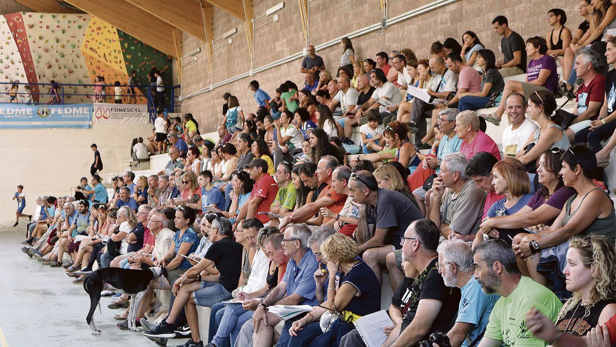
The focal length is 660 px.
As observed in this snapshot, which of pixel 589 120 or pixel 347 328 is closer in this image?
pixel 347 328

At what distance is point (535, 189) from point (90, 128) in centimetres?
1799

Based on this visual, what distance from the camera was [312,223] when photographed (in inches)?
235

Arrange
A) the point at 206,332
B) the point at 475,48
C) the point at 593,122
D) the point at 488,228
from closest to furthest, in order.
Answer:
the point at 488,228
the point at 593,122
the point at 206,332
the point at 475,48

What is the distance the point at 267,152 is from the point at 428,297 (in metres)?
5.32

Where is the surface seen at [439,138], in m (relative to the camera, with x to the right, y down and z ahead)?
(1.21, -0.33, 6.12)

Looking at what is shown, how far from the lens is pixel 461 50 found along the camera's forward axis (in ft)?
27.4

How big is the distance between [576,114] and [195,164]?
7.52m

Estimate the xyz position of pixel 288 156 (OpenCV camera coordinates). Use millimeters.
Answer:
(-261, -231, 8781)

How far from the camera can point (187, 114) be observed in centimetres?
1556

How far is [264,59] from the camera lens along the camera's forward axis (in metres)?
15.9

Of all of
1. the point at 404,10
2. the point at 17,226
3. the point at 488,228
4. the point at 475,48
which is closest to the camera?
the point at 488,228

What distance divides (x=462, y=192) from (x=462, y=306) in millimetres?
1272

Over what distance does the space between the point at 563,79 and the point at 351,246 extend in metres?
3.66

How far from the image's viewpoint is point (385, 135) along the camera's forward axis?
6418 mm

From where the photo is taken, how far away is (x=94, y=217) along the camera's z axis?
11.4 m

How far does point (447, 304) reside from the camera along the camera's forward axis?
3494 mm

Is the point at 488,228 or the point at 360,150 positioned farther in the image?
the point at 360,150

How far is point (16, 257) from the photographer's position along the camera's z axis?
13.3 meters

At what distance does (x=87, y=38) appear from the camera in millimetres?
21016

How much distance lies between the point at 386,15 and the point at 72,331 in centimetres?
726

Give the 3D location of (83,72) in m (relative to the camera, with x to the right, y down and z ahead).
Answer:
(-7.09, -3.18, 21.02)

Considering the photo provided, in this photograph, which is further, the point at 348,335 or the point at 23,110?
the point at 23,110
